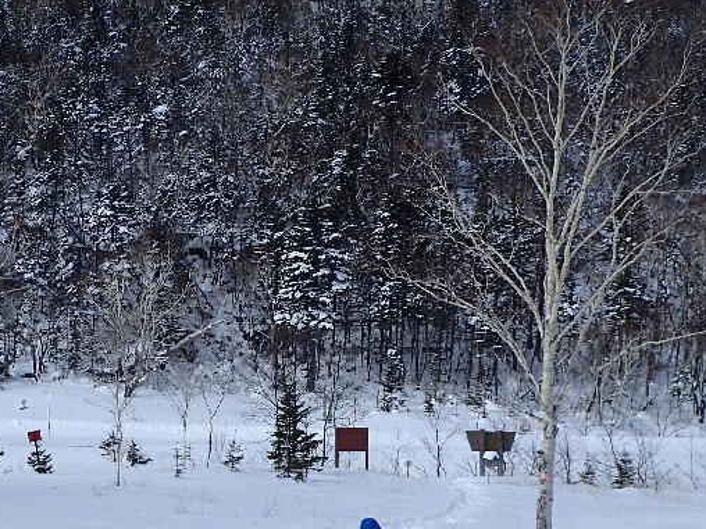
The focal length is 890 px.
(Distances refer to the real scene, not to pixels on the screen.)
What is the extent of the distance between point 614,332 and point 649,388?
666 cm

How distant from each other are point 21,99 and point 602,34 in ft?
237

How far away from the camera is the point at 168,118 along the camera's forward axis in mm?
78668

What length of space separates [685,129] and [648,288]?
5302 cm

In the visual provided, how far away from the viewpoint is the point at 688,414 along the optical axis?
54759 mm

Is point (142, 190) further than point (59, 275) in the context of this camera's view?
Yes

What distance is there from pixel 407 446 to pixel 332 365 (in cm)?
1269

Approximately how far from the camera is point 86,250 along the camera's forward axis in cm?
6119

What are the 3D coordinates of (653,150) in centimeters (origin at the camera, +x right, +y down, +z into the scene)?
(693, -263, 2177)

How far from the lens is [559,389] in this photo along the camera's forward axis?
15300 millimetres

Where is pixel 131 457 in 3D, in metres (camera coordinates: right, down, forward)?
(-6.53, 5.70, 25.63)

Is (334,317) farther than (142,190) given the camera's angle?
No

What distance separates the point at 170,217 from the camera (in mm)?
66383

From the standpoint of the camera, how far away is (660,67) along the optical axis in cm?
1849

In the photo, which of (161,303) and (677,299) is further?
(677,299)

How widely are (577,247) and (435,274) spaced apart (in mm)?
39459

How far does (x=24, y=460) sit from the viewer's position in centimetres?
2715

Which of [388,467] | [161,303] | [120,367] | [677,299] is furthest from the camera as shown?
[677,299]

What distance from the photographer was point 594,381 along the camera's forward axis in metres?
49.7

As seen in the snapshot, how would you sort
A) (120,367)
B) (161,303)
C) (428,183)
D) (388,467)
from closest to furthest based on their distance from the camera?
1. (428,183)
2. (120,367)
3. (388,467)
4. (161,303)

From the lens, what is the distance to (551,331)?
13.4 meters

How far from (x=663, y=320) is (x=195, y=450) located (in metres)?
40.6

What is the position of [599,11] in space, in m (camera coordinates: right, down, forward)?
(3.61, -3.74, 13.82)
